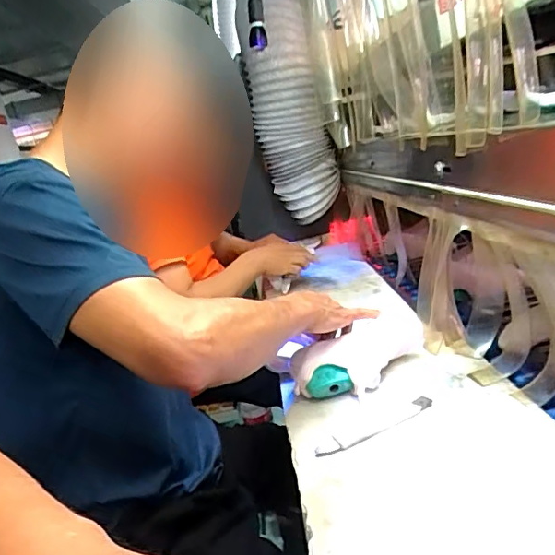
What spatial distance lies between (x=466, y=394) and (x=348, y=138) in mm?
863

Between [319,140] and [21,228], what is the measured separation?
1.18m

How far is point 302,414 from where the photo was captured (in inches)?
28.93

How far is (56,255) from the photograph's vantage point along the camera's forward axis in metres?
0.55

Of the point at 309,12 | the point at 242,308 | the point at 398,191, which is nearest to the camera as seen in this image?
the point at 242,308

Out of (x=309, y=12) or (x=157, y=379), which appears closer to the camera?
(x=157, y=379)

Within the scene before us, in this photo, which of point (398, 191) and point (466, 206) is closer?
point (466, 206)

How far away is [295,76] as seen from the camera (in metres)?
1.53

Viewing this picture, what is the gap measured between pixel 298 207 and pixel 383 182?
504 millimetres

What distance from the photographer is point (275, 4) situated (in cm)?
140.8

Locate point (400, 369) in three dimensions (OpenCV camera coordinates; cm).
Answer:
(18.7, 13.9, 80.8)

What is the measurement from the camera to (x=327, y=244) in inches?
74.05

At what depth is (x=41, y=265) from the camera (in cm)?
55.9

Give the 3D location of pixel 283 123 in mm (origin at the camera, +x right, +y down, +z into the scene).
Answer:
(18, -468, 1605)

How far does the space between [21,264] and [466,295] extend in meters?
0.87

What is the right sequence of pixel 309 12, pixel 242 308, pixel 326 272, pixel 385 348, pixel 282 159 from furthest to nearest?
pixel 282 159 → pixel 326 272 → pixel 309 12 → pixel 385 348 → pixel 242 308

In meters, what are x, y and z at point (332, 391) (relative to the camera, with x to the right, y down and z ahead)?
(0.078, 0.162, 0.752)

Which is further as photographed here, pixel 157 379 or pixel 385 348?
pixel 385 348

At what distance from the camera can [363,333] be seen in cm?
80.1

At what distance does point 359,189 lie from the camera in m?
1.42

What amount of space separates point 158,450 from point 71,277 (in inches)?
12.33

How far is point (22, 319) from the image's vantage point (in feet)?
2.14

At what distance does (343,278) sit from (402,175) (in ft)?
1.34
